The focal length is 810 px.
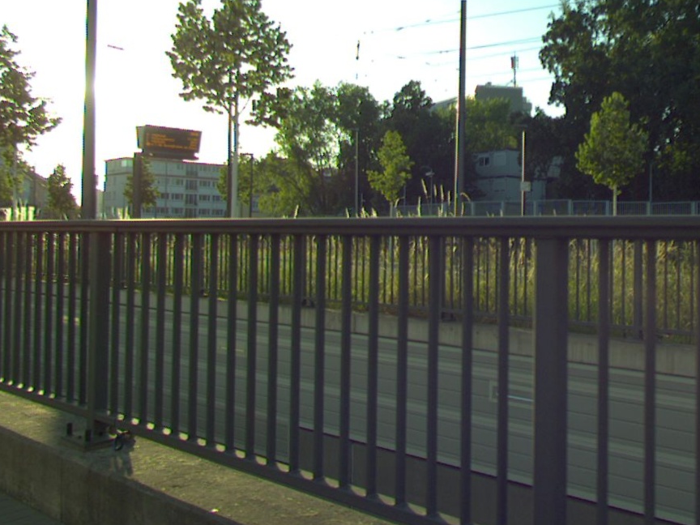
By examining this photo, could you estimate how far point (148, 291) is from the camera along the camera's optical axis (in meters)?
14.5

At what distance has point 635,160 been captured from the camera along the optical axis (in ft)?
79.2

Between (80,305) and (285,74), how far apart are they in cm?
553

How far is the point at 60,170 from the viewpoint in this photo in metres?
54.1

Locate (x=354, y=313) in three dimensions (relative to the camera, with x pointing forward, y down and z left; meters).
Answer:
(10.28, 0.61, -0.08)

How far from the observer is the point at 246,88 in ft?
47.8

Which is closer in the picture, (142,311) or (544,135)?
(142,311)

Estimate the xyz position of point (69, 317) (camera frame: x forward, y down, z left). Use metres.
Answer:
(15.42, 0.96, 5.10)

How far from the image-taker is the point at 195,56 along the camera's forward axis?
558 inches

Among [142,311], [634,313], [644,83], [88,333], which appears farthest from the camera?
[644,83]

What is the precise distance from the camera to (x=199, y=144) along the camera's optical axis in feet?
70.9

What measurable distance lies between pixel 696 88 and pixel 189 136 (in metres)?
31.3

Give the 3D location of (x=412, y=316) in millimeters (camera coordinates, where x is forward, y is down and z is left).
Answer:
(9749, 628, -771)

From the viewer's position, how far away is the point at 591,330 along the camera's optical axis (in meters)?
8.43

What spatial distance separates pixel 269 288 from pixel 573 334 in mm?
5411

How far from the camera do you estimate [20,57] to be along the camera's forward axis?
73.2 ft

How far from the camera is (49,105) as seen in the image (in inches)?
873

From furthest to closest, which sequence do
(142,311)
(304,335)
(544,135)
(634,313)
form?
1. (544,135)
2. (142,311)
3. (304,335)
4. (634,313)

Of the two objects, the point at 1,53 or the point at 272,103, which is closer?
the point at 272,103

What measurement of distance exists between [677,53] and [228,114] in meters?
39.1

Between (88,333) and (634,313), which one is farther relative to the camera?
(88,333)

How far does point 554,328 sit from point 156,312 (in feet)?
23.3

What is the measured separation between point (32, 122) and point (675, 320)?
1855cm
